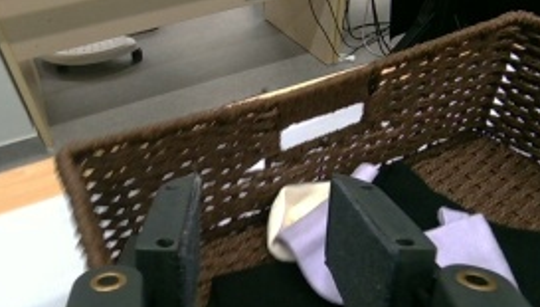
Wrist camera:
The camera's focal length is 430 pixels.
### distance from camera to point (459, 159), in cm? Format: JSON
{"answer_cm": 42.0}

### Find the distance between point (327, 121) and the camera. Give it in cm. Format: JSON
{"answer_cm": 34.6}

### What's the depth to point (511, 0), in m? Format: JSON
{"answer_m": 1.523}

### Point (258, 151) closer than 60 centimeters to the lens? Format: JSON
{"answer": true}

